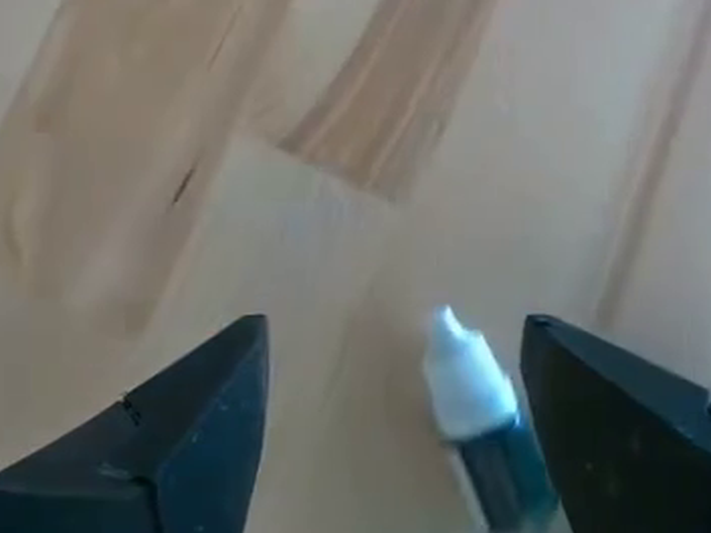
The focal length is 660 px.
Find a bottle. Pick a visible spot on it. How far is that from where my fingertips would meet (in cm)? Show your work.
Where the fingertips would meet: pixel (414, 354), depth ≈ 10.9 cm
Bottle: pixel (497, 457), depth ≈ 13.2 cm
Ahead = object depth − fingertip depth = 13.2 − 10.9 = 2.3 cm
Right of the fingertips ≈ 1.9 cm
Down from the fingertips ≈ 2.5 cm
Distance = √(ahead² + right² + down²) = √(2.3² + 1.9² + 2.5²) = 3.9 cm
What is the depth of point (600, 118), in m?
0.16
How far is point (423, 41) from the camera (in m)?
0.15
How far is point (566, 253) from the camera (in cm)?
15.8
